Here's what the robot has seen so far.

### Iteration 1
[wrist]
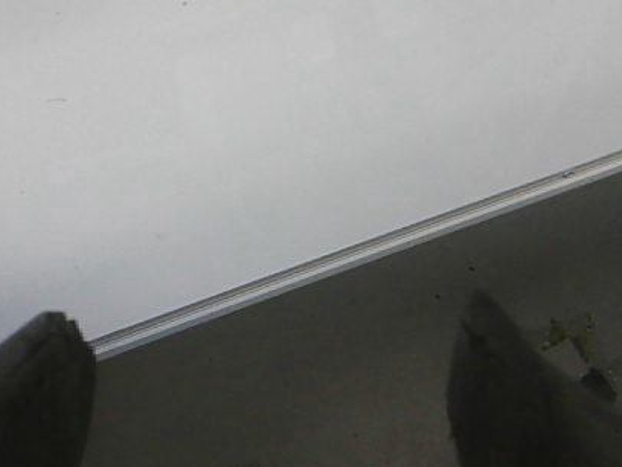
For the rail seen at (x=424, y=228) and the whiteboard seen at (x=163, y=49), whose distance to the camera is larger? rail
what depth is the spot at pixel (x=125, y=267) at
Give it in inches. 15.7
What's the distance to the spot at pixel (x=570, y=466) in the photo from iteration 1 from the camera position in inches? 3.3

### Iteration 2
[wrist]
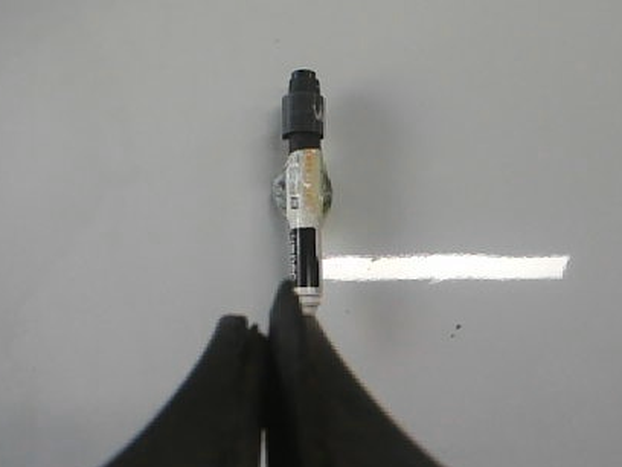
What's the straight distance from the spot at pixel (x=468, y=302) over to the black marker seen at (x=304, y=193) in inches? 4.0
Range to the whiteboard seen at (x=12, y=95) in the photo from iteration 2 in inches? 14.9
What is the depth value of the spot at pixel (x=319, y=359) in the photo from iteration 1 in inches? 43.5
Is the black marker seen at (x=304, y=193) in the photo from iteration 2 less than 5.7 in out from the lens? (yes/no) no
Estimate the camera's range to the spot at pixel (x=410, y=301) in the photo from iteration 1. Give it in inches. 44.7
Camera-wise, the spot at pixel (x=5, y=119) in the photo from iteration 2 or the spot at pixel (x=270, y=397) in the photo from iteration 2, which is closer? spot at pixel (x=270, y=397) in the photo from iteration 2
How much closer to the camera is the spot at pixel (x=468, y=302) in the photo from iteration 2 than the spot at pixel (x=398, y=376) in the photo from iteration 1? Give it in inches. 28.5
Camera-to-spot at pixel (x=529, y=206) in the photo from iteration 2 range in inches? 15.2
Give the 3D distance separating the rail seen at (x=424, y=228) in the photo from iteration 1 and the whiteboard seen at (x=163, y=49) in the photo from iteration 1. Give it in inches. 8.2
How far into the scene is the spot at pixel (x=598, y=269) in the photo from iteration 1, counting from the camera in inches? 45.8
